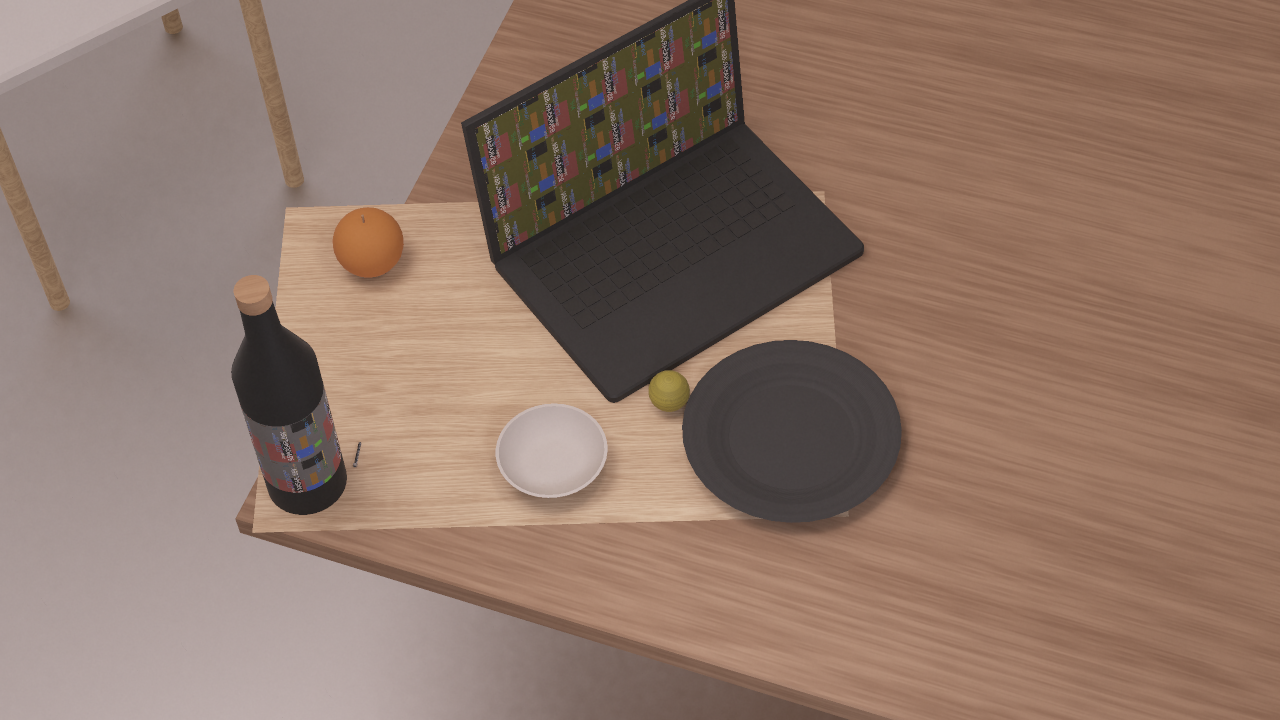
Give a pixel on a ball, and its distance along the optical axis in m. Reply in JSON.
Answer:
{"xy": [669, 391], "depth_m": 2.128}

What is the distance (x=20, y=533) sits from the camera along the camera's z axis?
294.3 cm

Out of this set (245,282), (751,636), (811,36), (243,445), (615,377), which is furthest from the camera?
(243,445)

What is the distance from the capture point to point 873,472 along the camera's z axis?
209.4 cm

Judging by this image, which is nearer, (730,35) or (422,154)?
(730,35)

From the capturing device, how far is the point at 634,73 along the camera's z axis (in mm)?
2203

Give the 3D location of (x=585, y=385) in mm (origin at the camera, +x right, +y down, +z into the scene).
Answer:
(-53, 25, 2179)

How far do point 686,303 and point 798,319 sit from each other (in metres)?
0.112

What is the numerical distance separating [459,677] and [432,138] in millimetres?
892

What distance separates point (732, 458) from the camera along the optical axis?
6.952 ft

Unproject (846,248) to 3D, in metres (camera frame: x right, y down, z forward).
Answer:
(0.207, -0.112, 2.250)

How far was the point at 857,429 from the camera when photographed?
2132mm

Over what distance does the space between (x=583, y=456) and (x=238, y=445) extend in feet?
3.313

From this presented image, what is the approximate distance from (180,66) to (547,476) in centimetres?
154.1

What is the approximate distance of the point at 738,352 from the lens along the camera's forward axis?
2174 millimetres

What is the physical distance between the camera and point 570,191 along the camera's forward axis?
7.397ft

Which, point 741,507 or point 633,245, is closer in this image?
point 741,507

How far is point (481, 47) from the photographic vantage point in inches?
134.53

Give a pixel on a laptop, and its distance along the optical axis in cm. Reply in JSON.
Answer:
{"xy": [646, 201], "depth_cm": 229.4}
